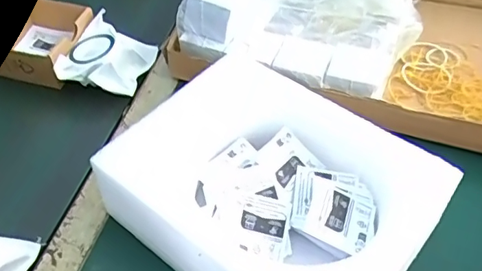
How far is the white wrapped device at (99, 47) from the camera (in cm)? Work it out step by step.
Edge pixels: (105, 10), (57, 78)
Actual span ≈ 9.7 cm
Apparent span = √((105 − 57)² + (78 − 10)²) = 83 px
Focal length ≈ 510 px
Distance from the camera = focal length × actual span / apparent span = 510 × 9.7 / 83 = 59.6 cm
